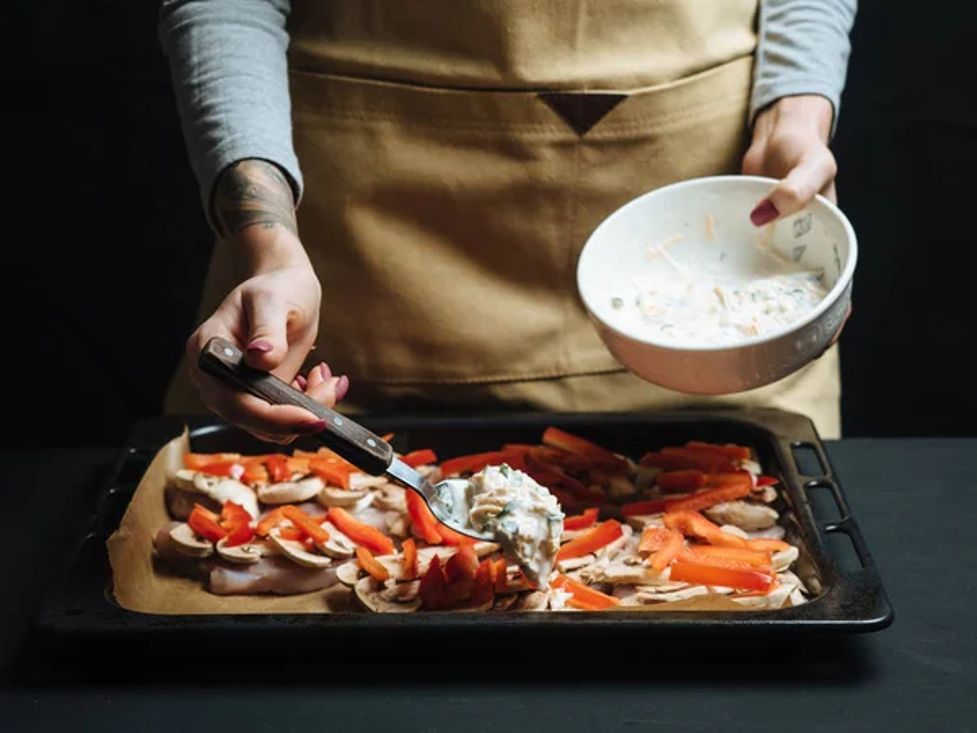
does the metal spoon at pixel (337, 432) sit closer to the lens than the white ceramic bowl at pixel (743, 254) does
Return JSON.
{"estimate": true}
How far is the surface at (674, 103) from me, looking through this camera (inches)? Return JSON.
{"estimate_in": 46.1}
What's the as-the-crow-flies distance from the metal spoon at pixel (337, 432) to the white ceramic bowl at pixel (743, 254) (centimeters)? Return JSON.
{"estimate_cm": 29.4}
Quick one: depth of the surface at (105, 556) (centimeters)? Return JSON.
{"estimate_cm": 101.1}
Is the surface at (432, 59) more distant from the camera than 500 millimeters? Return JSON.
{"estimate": true}
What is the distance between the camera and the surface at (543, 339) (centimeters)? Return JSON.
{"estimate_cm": 120.3}
